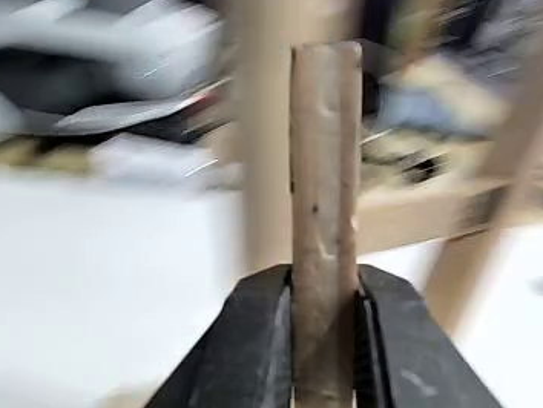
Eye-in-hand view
The estimated distance from the point at (295, 102) to the thin wooden bar located at (325, 158) is 0.011 m.
distance from the point at (447, 367) to the point at (315, 276) is roughly 0.028 m
The distance from the camera to the point at (391, 339) is 0.065 m.
The 3D distance between the point at (295, 398) and the point at (272, 407) comes to 0.029 m.
Measured from the camera, the thin wooden bar located at (325, 158) is 0.081 m away.
